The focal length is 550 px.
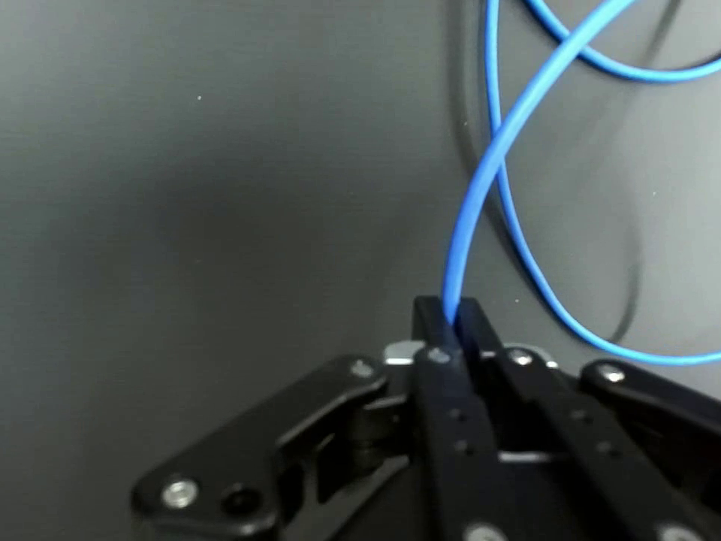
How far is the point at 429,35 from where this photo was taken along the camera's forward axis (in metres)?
0.262

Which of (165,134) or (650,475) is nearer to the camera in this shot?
(650,475)

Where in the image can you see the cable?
(484, 174)

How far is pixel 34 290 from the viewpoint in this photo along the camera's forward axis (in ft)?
0.734

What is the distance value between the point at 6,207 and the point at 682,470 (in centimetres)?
23.5

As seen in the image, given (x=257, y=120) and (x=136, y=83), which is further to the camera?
(x=257, y=120)

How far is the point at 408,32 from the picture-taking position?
257 mm

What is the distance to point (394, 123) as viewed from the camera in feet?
0.878

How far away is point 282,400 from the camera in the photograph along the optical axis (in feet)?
0.356

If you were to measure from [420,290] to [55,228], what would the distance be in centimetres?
17.7

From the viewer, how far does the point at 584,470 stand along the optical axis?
8.5 cm

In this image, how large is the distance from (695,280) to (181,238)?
34.4 cm

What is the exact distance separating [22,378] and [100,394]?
3.2 centimetres

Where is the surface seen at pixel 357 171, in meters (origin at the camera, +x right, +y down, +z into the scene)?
(-0.001, -0.048, 0.267)

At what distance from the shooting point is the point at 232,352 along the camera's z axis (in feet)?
0.873

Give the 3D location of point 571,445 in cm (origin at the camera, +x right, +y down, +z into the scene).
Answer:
(3.5, 2.9, 9.1)

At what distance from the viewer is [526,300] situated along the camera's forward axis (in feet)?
1.091

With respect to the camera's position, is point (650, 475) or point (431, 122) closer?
point (650, 475)
